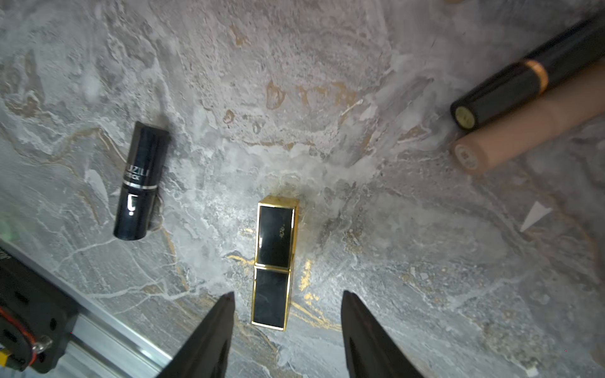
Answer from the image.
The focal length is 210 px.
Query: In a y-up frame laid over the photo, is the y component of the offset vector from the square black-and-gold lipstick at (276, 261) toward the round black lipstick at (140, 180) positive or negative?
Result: positive
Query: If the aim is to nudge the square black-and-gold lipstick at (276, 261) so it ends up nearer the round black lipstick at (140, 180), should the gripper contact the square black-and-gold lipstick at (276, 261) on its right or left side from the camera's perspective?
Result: right
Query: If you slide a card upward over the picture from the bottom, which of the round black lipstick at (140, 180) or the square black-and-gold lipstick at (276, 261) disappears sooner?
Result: the square black-and-gold lipstick
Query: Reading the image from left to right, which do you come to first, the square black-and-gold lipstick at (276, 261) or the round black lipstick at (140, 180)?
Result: the round black lipstick
